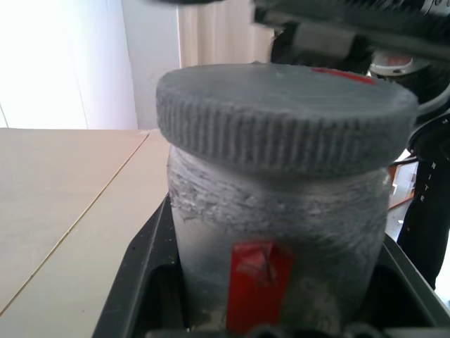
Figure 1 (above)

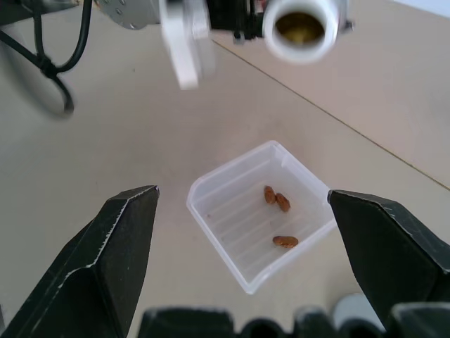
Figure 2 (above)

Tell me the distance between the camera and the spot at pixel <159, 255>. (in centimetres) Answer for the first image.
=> 6.1 cm.
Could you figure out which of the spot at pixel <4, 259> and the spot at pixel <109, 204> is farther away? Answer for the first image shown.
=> It would be the spot at pixel <109, 204>.
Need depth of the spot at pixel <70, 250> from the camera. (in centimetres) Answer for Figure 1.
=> 30.8 cm.
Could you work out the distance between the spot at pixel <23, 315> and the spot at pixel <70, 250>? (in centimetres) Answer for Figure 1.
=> It's about 8.1 cm.
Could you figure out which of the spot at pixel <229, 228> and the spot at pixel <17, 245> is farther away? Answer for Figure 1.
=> The spot at pixel <17, 245> is further.
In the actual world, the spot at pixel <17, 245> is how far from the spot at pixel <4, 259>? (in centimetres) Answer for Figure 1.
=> Somewhere around 2.2 cm.
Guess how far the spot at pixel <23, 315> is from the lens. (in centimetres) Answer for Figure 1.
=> Somewhere near 23.5 cm.
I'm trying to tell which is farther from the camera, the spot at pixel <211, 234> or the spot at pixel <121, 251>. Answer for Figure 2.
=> That would be the spot at pixel <211, 234>.
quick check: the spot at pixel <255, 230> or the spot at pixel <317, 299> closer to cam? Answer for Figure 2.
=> That's the spot at pixel <317, 299>.
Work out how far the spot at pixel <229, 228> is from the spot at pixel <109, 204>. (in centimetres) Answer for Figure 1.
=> About 37.6 cm.
